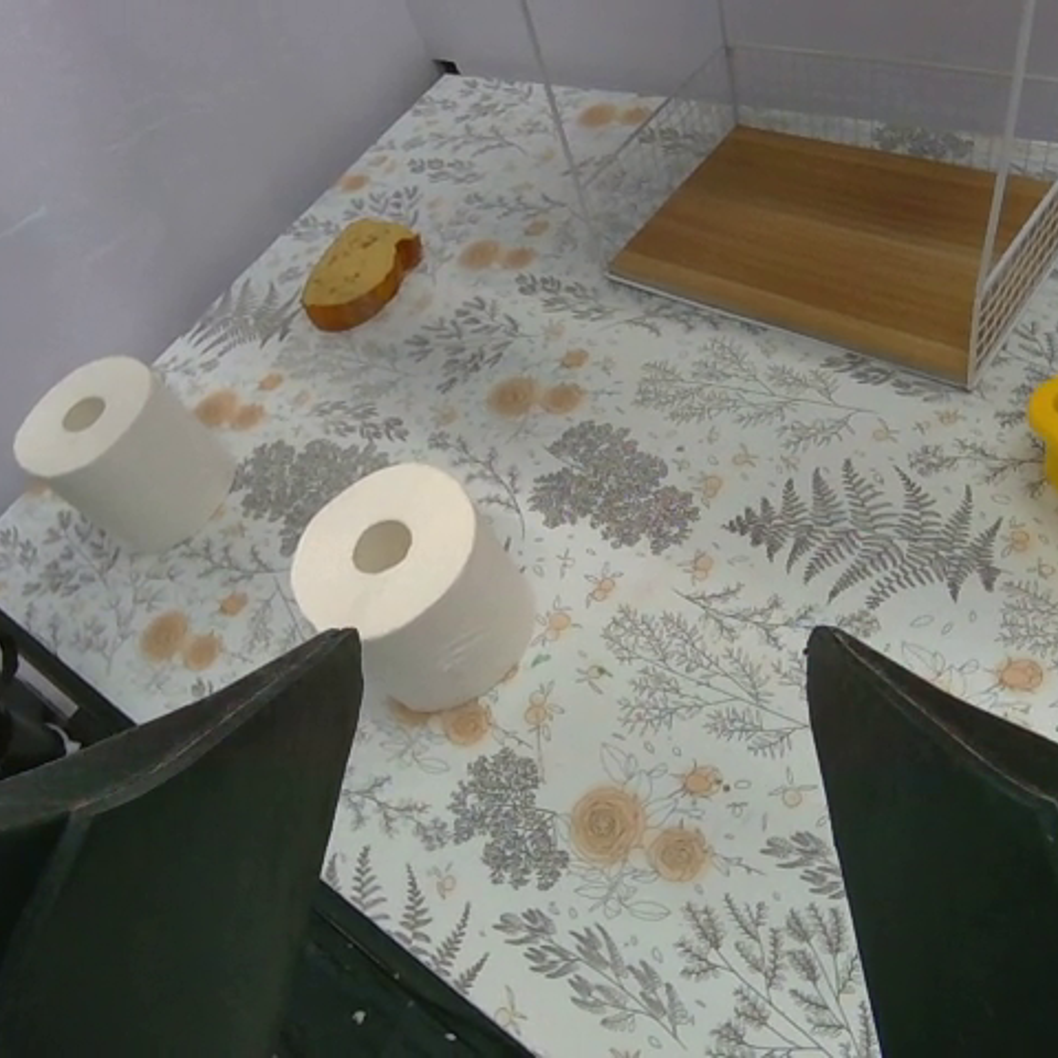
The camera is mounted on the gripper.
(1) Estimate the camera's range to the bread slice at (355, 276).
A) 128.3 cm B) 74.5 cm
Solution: B
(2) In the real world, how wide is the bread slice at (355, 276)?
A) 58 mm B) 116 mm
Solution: B
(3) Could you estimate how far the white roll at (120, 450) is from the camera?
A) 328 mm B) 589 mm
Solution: B
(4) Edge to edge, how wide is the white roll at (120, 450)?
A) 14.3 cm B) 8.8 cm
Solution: A
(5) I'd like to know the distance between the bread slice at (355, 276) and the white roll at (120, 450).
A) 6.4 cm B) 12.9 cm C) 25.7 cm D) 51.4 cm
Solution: C
